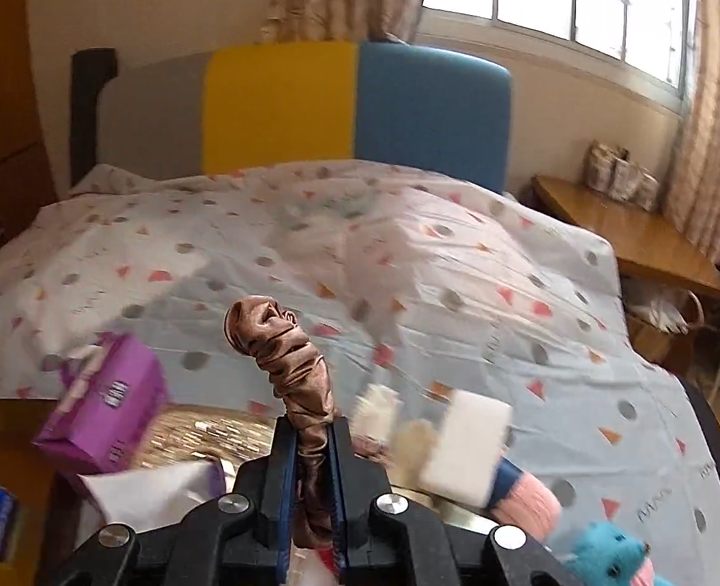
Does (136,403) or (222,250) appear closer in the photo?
(136,403)

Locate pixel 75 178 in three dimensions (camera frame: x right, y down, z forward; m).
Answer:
(-0.926, -0.409, 0.990)

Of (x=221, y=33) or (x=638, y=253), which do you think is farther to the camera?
(x=221, y=33)

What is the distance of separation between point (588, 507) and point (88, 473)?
0.43 m

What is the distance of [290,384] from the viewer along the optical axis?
0.331 feet

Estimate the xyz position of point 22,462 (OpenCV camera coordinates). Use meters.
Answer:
(-0.340, 0.169, 0.252)

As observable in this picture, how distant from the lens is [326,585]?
0.22 metres

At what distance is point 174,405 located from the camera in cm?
23.6

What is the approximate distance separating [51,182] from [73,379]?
5.075 feet

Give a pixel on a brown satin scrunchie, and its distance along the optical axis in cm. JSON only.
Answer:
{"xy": [288, 357], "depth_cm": 10.1}

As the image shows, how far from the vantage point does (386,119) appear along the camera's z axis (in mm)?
841

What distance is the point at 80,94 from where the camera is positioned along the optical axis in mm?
872

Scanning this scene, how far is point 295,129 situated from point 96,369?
0.79 meters

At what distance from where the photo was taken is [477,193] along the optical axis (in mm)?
711

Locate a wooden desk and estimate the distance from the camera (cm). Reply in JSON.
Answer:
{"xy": [634, 238], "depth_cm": 78.6}

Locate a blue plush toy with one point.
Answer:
(615,568)

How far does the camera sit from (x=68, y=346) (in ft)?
1.26

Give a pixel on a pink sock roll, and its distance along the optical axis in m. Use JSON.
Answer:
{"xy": [527, 505], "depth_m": 0.260}

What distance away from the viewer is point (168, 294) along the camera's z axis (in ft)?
1.63

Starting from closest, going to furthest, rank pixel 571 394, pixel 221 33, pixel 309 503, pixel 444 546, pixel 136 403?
pixel 444 546 → pixel 309 503 → pixel 136 403 → pixel 571 394 → pixel 221 33

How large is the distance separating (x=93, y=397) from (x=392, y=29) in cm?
103.9
